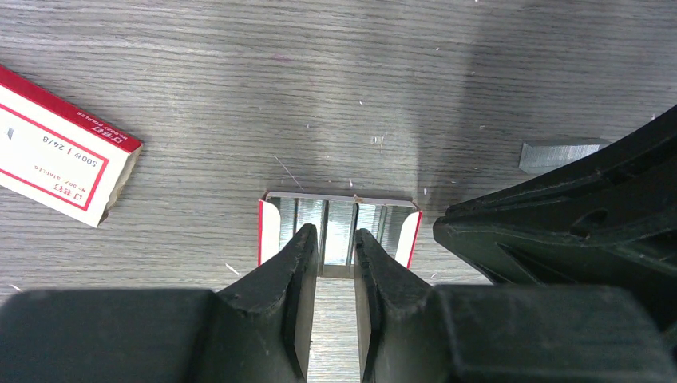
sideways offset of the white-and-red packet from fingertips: left 9.9 centimetres
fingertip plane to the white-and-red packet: 1.1 centimetres
